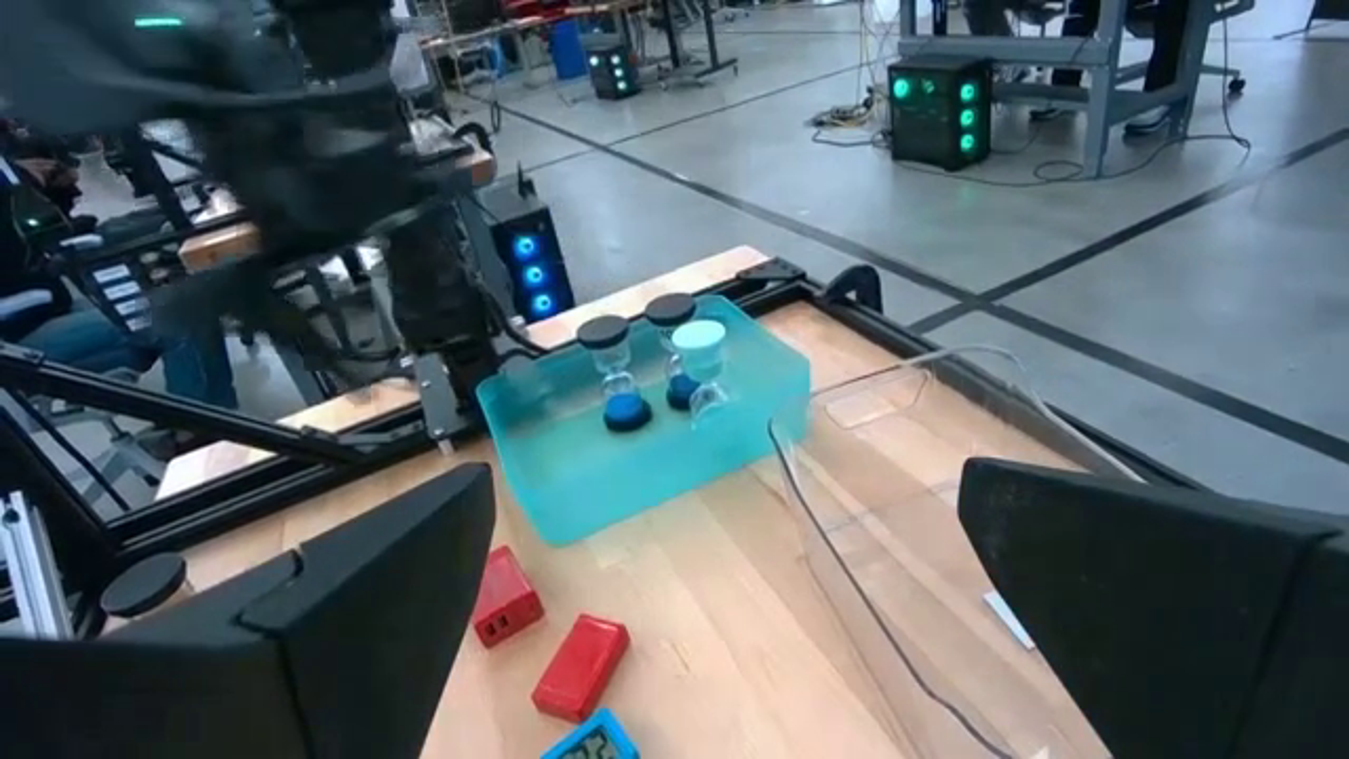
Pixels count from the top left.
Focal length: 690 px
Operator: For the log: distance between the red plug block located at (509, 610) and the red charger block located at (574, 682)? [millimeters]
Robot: About 76 mm.
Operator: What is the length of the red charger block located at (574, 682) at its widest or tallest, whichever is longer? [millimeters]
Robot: About 62 mm.
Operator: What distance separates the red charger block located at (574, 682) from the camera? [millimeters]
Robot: About 405 mm.
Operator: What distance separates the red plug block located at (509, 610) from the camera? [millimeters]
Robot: About 455 mm.
